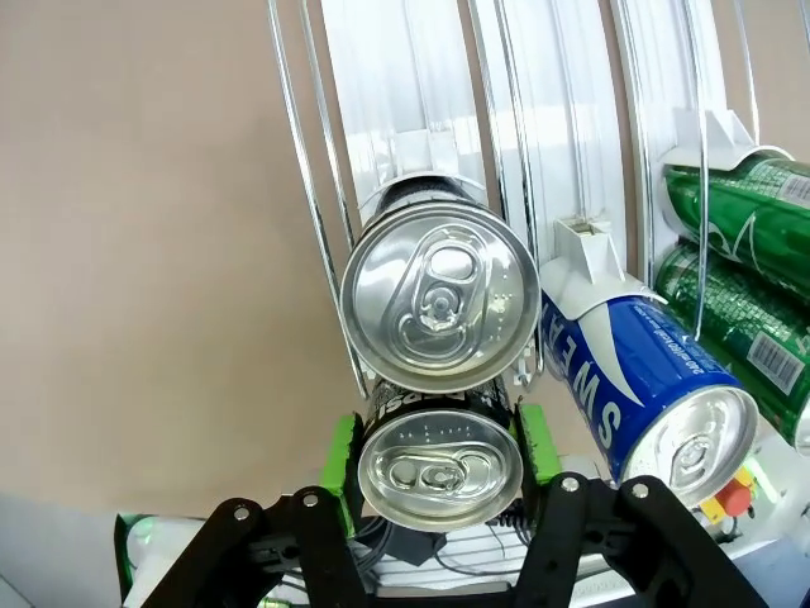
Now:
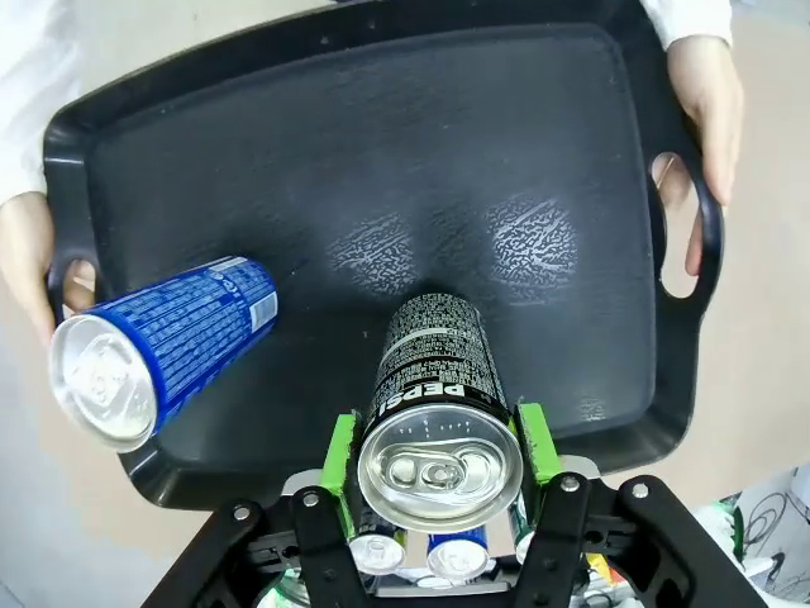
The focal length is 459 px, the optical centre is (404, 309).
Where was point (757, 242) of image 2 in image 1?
out of view
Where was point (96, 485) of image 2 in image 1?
out of view
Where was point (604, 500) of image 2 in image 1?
on the gripper
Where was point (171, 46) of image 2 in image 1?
out of view
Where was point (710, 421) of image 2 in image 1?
out of view
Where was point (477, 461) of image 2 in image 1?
moved
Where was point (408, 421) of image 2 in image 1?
moved
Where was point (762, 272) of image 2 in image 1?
out of view
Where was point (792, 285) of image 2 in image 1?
out of view
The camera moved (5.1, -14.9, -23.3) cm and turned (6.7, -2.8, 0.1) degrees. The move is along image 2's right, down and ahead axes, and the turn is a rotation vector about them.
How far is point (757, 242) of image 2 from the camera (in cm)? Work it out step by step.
Same point in image 1: out of view, so can't triangulate
Depth by eye ≈ 39.0 cm
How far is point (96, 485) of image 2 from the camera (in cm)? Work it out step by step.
Same point in image 1: out of view, so can't triangulate
Depth by eye ≈ 52.8 cm
